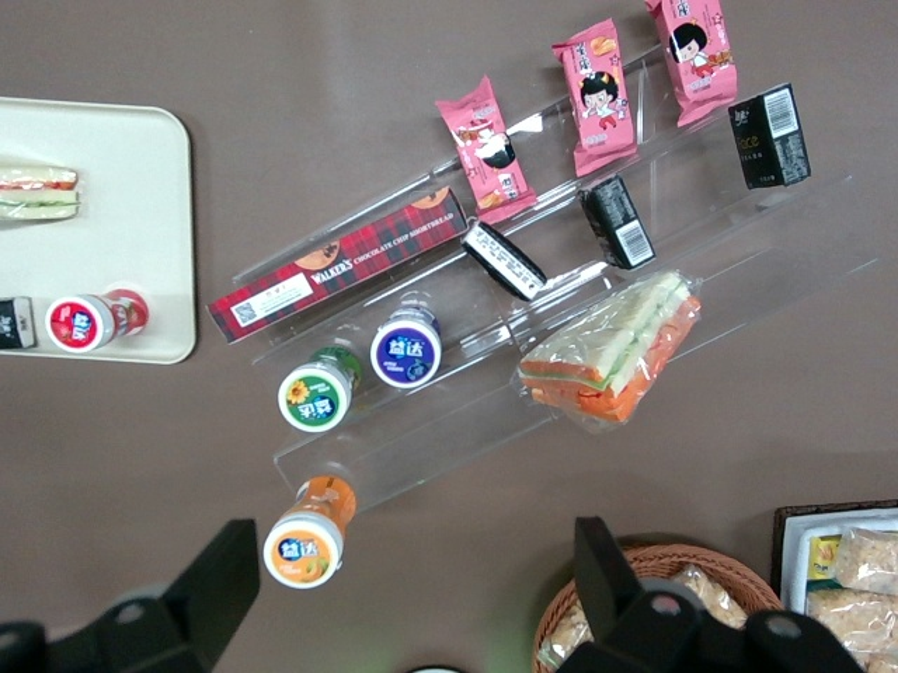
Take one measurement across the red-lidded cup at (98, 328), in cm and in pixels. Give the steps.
True span ≈ 5.1 cm
Opposite edges: (93, 294), (101, 347)
Span in pixels = sqrt((101 - 93)^2 + (347 - 294)^2) = 54 px
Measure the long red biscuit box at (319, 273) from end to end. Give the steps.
True span ≈ 23.7 cm
Opposite edges: (217, 323), (460, 207)
Span in pixels = sqrt((460 - 217)^2 + (323 - 207)^2) = 269 px
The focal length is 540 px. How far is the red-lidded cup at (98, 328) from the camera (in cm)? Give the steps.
Distance = focal length * true span / span in pixels = 540 * 5.1 / 54 = 51.0 cm
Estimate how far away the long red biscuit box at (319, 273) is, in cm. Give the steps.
Distance = focal length * true span / span in pixels = 540 * 23.7 / 269 = 47.6 cm
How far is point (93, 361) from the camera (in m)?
0.598
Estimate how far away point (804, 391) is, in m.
0.604
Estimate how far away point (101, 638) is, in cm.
9.0
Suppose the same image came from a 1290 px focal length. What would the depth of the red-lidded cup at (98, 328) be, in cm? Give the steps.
Distance = focal length * true span / span in pixels = 1290 * 5.1 / 54 = 121.8 cm
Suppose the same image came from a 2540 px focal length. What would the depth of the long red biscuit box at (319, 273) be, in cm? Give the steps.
Distance = focal length * true span / span in pixels = 2540 * 23.7 / 269 = 223.8 cm
